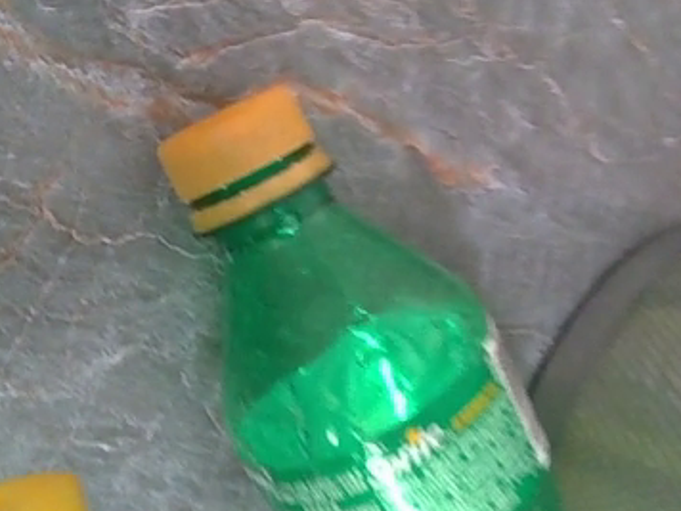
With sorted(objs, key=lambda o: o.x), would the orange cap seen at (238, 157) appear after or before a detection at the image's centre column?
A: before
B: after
A
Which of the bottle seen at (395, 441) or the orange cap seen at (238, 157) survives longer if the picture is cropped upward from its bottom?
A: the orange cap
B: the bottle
A
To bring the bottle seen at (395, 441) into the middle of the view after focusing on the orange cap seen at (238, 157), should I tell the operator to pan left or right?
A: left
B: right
B
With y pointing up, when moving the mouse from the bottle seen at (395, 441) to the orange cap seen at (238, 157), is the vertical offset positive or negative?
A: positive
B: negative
A
